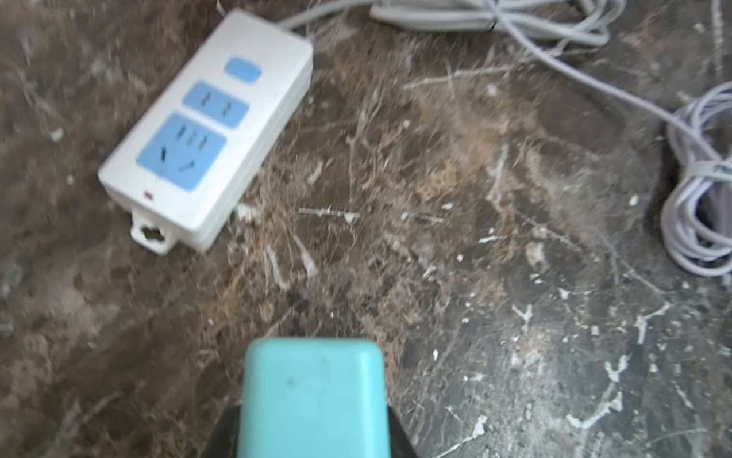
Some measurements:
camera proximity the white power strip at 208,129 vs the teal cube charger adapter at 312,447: the teal cube charger adapter
